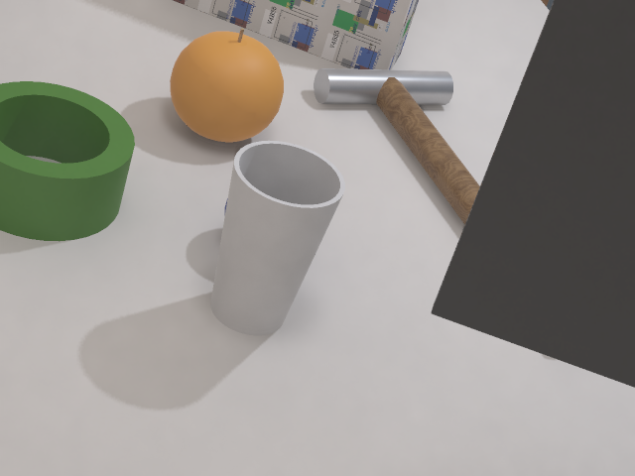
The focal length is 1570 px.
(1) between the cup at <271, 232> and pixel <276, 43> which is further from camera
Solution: Pixel <276, 43>
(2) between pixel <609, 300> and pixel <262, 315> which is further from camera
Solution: Pixel <262, 315>
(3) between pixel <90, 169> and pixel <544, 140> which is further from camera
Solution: Pixel <90, 169>
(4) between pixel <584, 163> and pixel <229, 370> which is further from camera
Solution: Pixel <229, 370>
